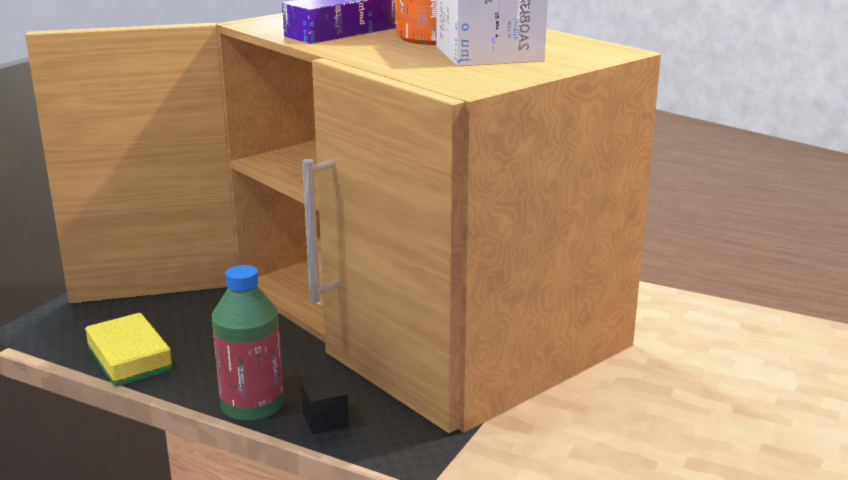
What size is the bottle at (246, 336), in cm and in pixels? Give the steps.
Actual size ≈ 15.5 cm
Endpoints: (240, 265), (253, 419)
Size in pixels = √((253 − 240)² + (419 − 265)²) = 155 px
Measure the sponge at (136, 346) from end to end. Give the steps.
Actual size ≈ 7.2 cm
Endpoints: (95, 358), (161, 339)
Size in pixels = √((161 − 95)² + (358 − 339)²) = 69 px
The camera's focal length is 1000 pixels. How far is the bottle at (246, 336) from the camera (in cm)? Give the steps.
Depth = focal length × actual size ÷ size in pixels = 1000 × 15.5 ÷ 155 = 100.0 cm
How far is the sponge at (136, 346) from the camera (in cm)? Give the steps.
Depth = focal length × actual size ÷ size in pixels = 1000 × 7.2 ÷ 69 = 104.3 cm
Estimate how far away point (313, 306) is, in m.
1.189
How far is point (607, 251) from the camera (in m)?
1.032
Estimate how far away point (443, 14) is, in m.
0.979
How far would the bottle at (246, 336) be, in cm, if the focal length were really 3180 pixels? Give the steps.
Depth = focal length × actual size ÷ size in pixels = 3180 × 15.5 ÷ 155 = 318.0 cm
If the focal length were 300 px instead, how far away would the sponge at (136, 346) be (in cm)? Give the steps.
Depth = focal length × actual size ÷ size in pixels = 300 × 7.2 ÷ 69 = 31.3 cm
